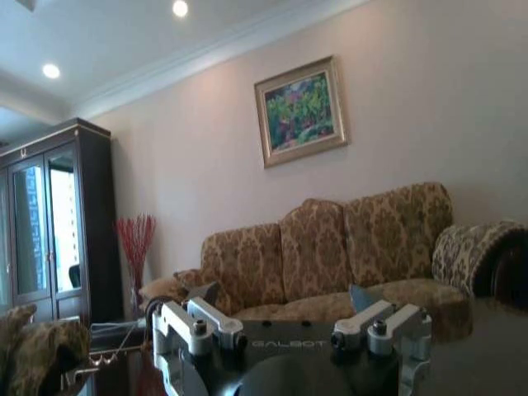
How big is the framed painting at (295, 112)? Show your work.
Physical span ≈ 78.9 cm
Edges: (259, 118), (341, 105)
Span in pixels = √((341 - 259)² + (118 - 105)²) = 83 px
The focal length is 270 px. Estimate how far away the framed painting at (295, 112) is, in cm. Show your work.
Depth = focal length × physical span / span in pixels = 270 × 78.9 / 83 = 256.7 cm
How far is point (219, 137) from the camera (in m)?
2.80
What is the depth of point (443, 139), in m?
2.25
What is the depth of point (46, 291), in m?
2.75
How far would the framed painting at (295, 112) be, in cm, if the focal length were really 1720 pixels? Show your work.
Depth = focal length × physical span / span in pixels = 1720 × 78.9 / 83 = 1635.0 cm
